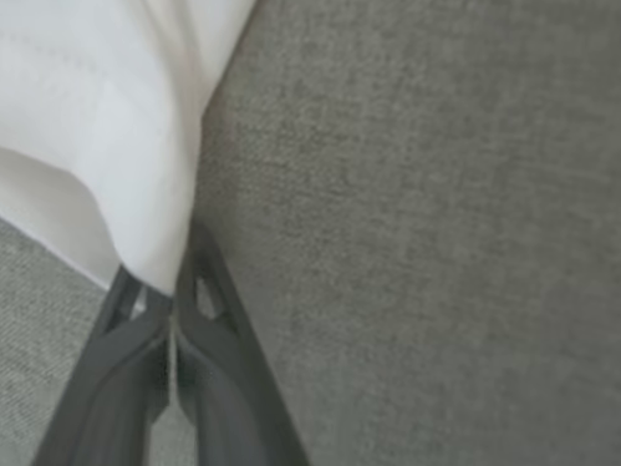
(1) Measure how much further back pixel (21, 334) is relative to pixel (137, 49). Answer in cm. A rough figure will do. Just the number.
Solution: 3
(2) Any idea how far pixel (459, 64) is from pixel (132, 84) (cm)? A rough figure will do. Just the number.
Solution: 5
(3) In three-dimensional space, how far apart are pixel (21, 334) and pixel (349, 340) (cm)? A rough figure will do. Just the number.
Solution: 6
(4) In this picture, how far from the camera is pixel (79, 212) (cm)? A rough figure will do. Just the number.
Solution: 10
